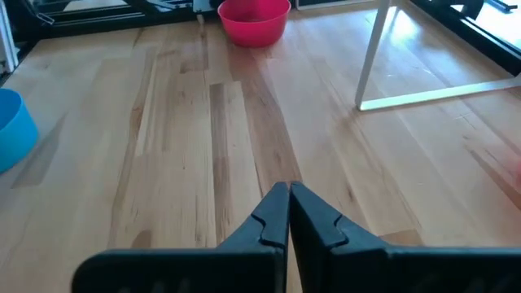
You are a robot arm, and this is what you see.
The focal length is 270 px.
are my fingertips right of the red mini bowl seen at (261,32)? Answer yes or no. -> Yes.
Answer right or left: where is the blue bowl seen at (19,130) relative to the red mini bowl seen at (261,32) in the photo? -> Left.
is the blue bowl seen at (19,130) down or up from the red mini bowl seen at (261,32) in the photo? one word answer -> Down.
